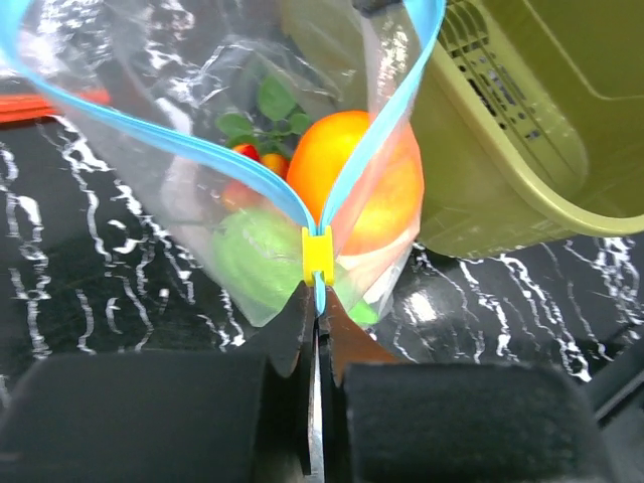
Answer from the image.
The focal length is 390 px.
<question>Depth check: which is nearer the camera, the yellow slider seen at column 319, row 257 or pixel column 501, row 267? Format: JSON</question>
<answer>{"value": "yellow slider seen at column 319, row 257"}</answer>
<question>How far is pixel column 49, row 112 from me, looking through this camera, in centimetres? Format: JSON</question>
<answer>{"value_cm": 32.3}</answer>
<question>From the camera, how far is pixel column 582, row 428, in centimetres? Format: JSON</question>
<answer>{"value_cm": 3.2}</answer>
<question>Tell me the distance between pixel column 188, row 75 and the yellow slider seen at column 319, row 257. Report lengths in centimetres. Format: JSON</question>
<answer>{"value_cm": 27.9}</answer>
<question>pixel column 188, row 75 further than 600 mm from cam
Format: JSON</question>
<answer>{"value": false}</answer>
